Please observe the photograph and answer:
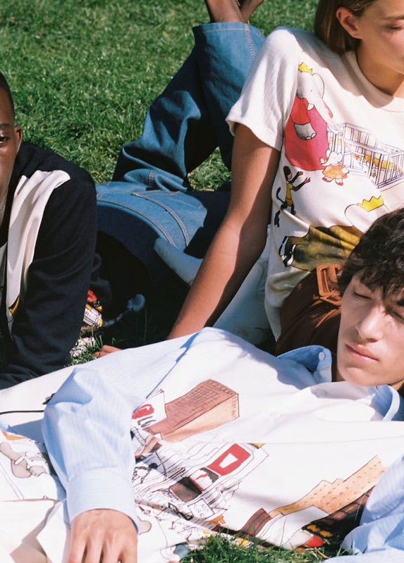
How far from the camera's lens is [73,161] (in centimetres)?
499

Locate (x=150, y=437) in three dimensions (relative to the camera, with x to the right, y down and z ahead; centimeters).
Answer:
(-13, 39, 250)

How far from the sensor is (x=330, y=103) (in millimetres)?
3197

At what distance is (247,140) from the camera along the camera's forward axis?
3.28 meters

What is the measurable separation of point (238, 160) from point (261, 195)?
0.47 ft

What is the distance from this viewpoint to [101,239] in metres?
3.95

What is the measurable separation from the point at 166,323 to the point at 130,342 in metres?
0.19

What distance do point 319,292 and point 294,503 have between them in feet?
2.65

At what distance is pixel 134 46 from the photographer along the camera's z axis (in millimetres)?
6683

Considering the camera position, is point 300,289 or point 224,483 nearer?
point 224,483

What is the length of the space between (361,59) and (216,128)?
115 centimetres

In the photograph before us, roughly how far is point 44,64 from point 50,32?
39.8 inches

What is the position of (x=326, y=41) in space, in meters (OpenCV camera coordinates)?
(0.41, -0.78, 3.27)

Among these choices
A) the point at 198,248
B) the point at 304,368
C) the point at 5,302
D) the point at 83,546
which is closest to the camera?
the point at 83,546

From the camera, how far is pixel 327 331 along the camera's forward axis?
2929 millimetres

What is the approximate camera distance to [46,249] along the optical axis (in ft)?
10.8

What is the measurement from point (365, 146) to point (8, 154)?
3.72 feet

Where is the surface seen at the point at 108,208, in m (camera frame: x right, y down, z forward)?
(-0.37, -0.29, 4.00)

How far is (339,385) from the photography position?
2.64 metres

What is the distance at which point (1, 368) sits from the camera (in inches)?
139

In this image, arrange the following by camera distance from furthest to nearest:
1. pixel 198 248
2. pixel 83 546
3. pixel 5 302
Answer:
pixel 198 248 → pixel 5 302 → pixel 83 546

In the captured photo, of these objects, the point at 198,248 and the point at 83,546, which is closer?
the point at 83,546
